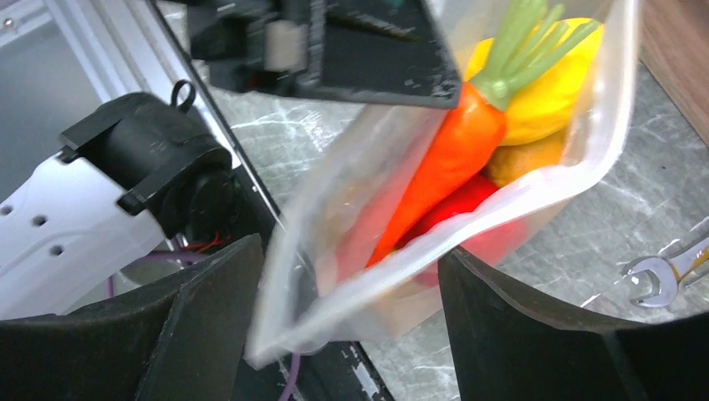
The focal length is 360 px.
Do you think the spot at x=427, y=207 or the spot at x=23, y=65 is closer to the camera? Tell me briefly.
The spot at x=427, y=207 is in front.

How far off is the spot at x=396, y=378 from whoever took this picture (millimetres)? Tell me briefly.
Close to 331 mm.

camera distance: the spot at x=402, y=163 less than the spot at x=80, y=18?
Yes

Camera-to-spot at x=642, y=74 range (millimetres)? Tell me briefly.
Roughly 376 mm.

